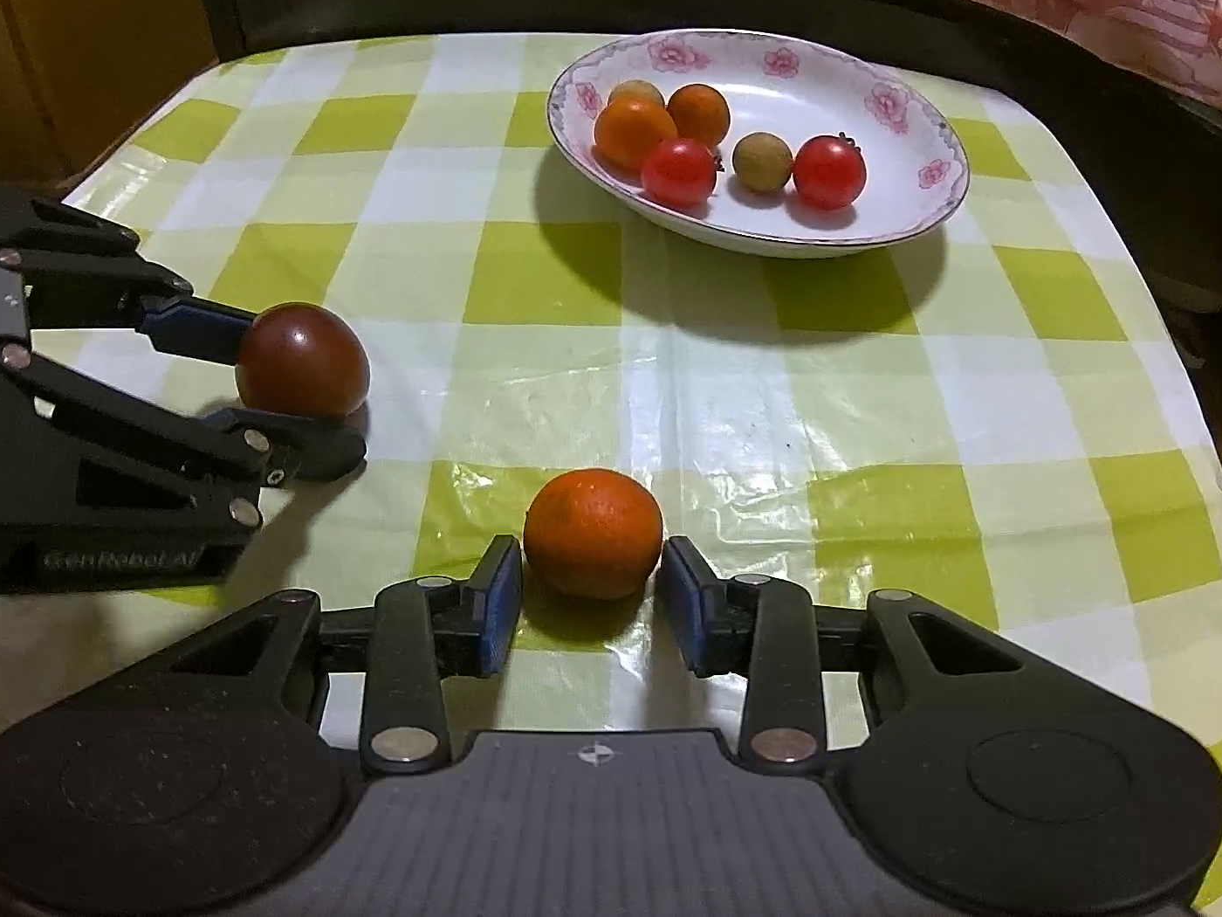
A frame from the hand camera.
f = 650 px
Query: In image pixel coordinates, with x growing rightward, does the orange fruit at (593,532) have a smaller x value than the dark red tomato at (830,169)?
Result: yes
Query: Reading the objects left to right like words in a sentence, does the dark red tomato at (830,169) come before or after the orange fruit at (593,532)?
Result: after
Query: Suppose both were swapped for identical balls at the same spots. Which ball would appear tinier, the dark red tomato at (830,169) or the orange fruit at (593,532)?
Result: the dark red tomato
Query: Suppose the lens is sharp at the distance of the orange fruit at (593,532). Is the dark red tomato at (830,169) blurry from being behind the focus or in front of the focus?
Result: behind the focus
